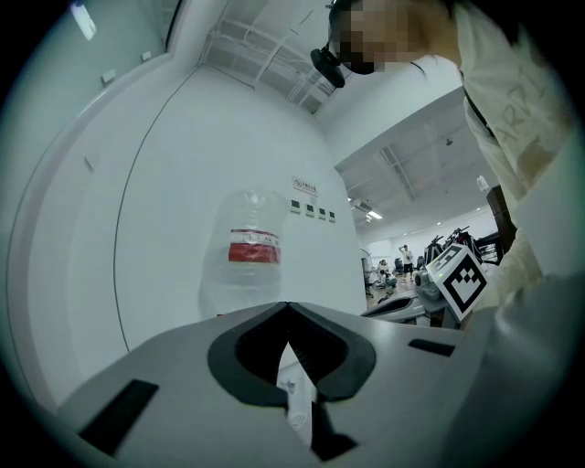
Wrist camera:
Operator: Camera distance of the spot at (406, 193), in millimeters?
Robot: 4141 millimeters
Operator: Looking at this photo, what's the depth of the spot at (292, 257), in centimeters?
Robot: 82.8 centimeters
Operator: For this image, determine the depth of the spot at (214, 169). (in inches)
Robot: 26.0 inches
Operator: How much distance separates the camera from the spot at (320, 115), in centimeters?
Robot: 187.3 centimeters
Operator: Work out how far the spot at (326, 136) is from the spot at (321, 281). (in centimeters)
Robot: 198.6 centimeters
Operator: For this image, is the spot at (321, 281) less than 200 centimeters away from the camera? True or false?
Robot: true
